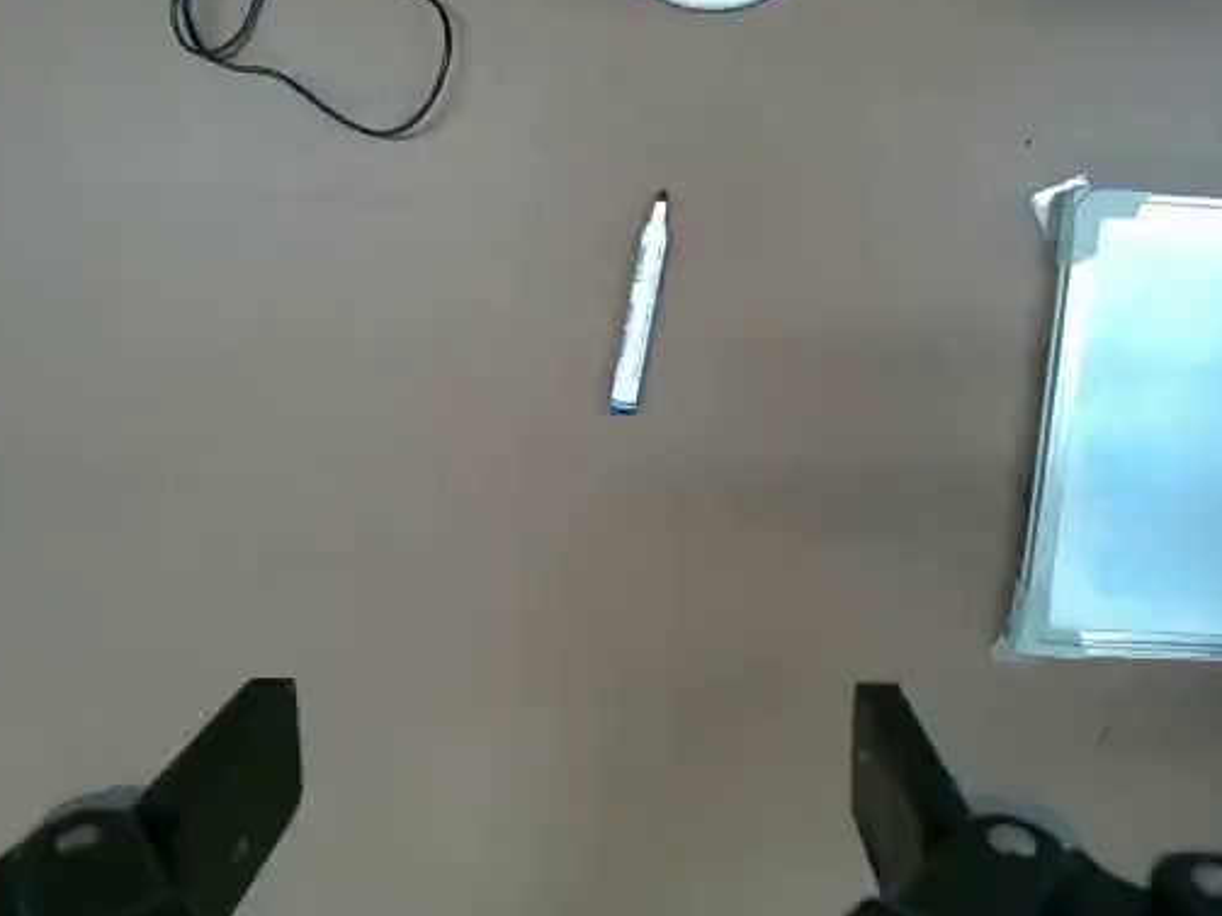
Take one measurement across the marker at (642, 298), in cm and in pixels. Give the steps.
Actual size ≈ 13.6 cm
Edge pixels: (621, 415), (662, 193)
Size in pixels = √((662 - 621)² + (415 - 193)²) = 226 px
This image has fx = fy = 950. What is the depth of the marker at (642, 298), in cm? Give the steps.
Distance from the camera = focal length × actual size / size in pixels = 950 × 13.6 / 226 = 57.2 cm
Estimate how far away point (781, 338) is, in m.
0.583
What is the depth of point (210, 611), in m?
0.601
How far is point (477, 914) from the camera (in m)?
0.633
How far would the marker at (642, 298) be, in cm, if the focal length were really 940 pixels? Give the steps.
Distance from the camera = focal length × actual size / size in pixels = 940 × 13.6 / 226 = 56.6 cm
